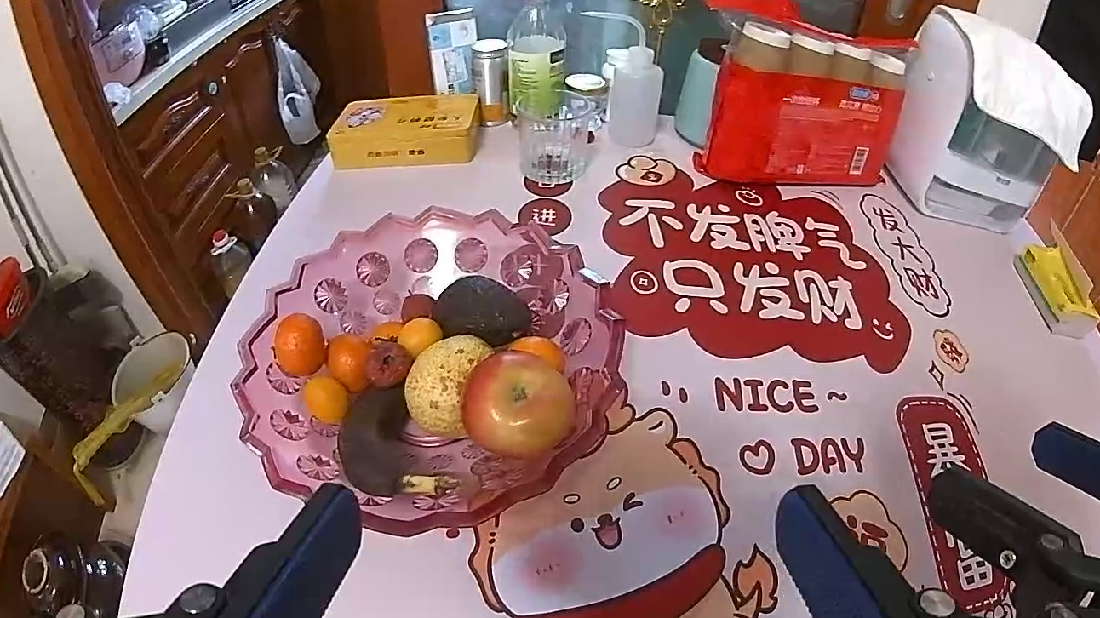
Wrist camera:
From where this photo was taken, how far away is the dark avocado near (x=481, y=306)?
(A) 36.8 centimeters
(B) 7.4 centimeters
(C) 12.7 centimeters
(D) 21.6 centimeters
(A)
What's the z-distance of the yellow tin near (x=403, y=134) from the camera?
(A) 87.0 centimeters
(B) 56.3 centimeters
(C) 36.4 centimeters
(B)
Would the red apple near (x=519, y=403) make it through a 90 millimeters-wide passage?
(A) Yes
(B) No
(A)
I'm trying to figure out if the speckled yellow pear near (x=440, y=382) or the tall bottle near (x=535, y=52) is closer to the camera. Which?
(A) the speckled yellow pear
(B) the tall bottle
(A)
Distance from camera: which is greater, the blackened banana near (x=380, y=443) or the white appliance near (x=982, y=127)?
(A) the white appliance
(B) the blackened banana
(A)
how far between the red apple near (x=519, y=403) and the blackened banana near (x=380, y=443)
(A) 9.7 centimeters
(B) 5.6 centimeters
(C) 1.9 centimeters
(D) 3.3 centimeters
(A)
